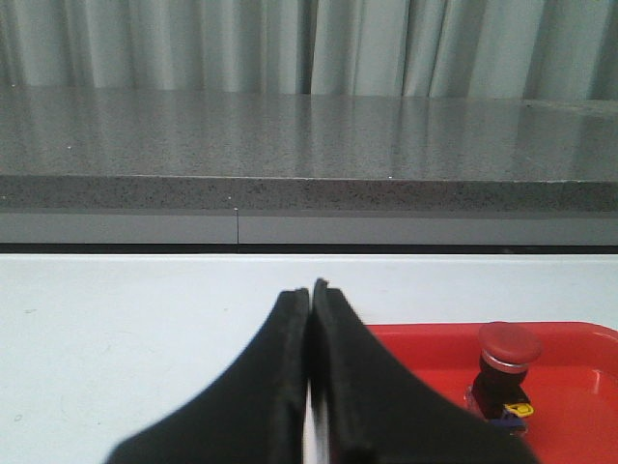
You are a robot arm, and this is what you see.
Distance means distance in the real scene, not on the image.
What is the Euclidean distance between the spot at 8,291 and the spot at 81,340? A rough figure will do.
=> About 129 mm.
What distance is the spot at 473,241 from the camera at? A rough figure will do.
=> About 594 mm.
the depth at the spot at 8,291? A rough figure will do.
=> About 482 mm.
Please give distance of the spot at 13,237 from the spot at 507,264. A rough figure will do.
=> About 584 mm.
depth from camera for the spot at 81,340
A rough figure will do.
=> About 416 mm.
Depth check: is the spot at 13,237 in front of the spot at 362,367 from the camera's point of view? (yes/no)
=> No.
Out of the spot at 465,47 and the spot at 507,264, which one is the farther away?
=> The spot at 465,47.
